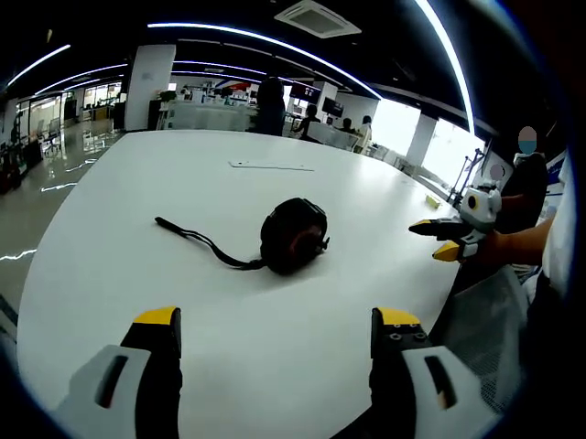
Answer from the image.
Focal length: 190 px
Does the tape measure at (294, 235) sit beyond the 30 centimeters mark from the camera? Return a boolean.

false

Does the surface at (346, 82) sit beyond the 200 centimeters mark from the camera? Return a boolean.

true

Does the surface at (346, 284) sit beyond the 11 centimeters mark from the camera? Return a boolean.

true

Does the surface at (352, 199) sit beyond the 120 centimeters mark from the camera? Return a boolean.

false

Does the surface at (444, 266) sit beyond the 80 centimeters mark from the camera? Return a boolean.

false

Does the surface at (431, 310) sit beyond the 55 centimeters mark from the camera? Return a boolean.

false

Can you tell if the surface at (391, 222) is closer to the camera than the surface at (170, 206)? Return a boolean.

false

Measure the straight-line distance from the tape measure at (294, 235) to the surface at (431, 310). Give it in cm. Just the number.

27.7

